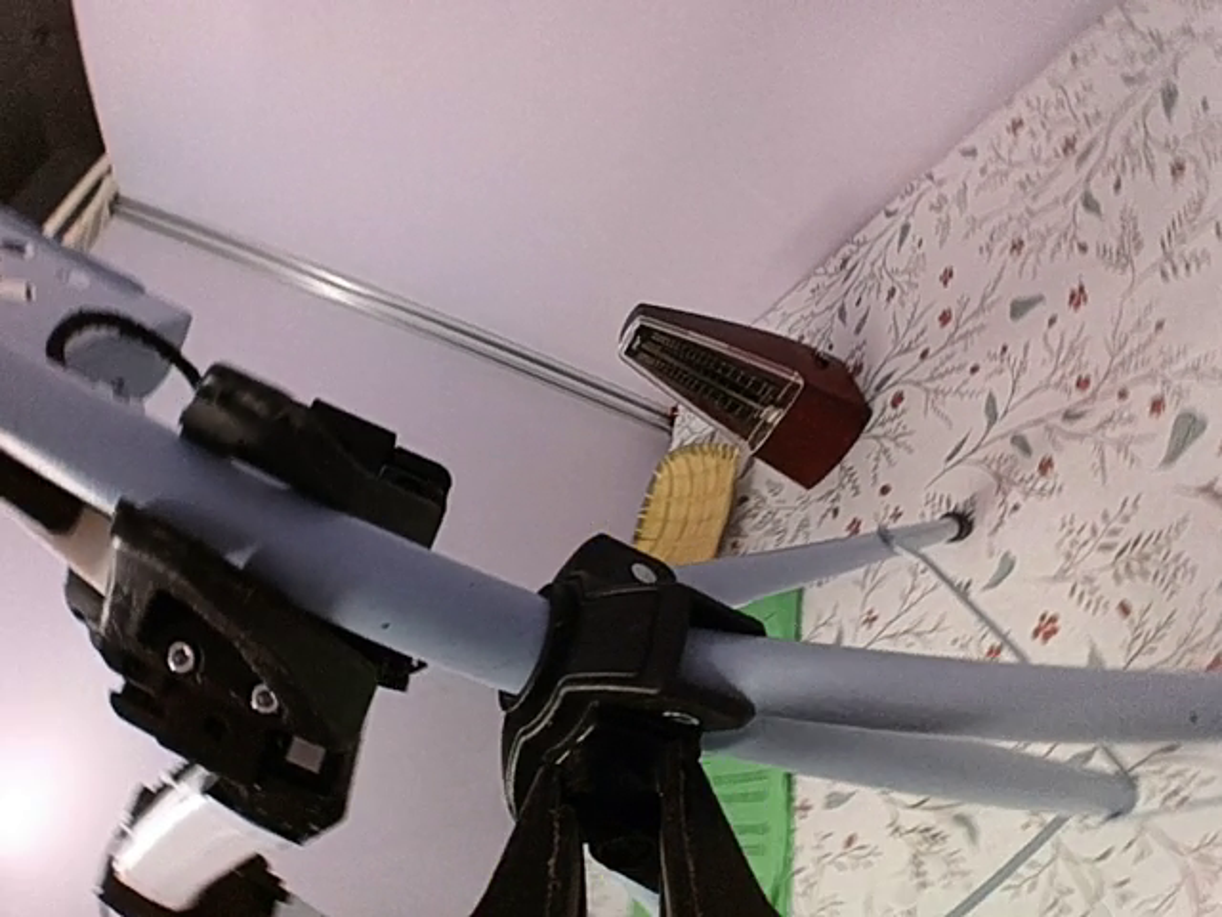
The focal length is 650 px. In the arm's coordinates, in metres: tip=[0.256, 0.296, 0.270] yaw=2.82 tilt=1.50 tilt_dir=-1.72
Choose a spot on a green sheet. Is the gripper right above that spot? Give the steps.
Green sheet: pixel (753, 791)
Going straight down, the gripper lands: right of the image
Gap right in the image ≈ -0.306 m
Gap up in the image ≈ 0.167 m
Image right, in the arm's axes = (cos(yaw), sin(yaw)) = (cos(2.82), sin(2.82)) = (-0.949, 0.316)
Image up, in the arm's axes = (-sin(yaw), cos(yaw)) = (-0.316, -0.949)
Move = gap right * image right + gap up * image up = -0.306 * (-0.949, 0.316) + 0.167 * (-0.316, -0.949) = (0.238, -0.255) m
Target = tip + move = (0.256, 0.296) + (0.238, -0.255) = (0.494, 0.041) m
Distance to move = sqrt(0.238^2 + (-0.255)^2) = 0.349 m
Lined up (within 0.02 m)? 0.349 >= 0.02, so no
